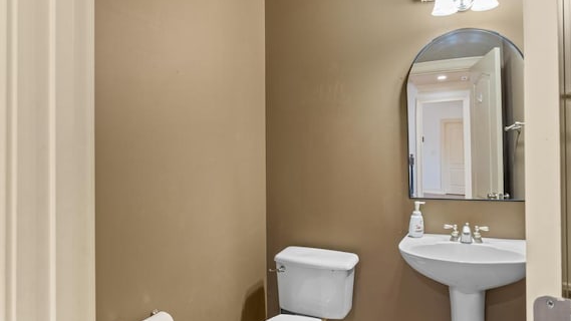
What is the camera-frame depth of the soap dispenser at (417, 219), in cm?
177.8
